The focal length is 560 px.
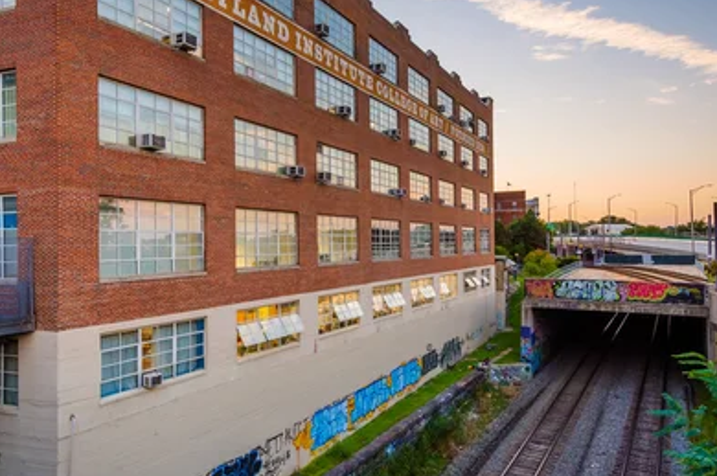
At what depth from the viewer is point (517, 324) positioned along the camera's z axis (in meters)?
53.9

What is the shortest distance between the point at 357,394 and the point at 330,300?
5.13 m

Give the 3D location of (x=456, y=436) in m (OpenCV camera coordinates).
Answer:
(4.61, 9.28, 26.03)

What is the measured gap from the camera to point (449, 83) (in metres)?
42.6

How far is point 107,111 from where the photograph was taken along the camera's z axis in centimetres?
1541

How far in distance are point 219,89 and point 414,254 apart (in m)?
18.6

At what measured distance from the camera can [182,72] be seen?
17626 mm

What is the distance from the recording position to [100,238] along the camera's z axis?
15.1 m

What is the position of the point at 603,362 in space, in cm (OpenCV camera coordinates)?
(1787, 909, 4026)

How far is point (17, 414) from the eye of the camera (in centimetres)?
1394

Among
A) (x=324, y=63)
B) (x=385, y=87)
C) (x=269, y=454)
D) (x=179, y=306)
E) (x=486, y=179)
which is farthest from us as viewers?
(x=486, y=179)

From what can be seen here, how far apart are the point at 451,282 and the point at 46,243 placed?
1186 inches

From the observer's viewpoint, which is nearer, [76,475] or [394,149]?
[76,475]

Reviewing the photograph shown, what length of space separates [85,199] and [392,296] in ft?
63.9

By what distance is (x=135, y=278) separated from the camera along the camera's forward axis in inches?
622

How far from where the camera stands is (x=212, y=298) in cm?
1833

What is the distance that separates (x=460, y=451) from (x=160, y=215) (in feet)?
53.6

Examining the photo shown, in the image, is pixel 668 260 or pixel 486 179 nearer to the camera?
pixel 486 179

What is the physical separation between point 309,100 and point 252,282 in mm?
8764

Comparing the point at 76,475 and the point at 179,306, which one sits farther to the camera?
the point at 179,306

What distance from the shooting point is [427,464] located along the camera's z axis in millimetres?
22858

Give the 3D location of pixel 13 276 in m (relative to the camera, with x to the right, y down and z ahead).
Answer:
(-8.95, 1.00, 14.83)

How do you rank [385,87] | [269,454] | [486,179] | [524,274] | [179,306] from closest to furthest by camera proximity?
[179,306]
[269,454]
[385,87]
[486,179]
[524,274]
